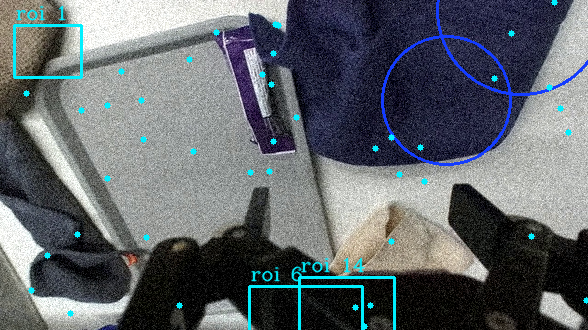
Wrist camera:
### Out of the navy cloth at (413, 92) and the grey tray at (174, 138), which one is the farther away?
The grey tray

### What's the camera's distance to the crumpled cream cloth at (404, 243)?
407 mm

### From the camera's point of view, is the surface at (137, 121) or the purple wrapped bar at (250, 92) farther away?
The surface at (137, 121)

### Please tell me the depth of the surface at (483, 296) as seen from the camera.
77 mm

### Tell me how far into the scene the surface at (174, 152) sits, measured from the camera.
423 mm

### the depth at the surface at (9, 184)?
458 mm

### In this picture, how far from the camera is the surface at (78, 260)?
467 mm

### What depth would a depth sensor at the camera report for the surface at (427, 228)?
438 mm

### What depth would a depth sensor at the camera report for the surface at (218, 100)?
385 mm

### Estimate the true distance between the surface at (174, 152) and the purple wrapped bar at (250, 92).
144 mm

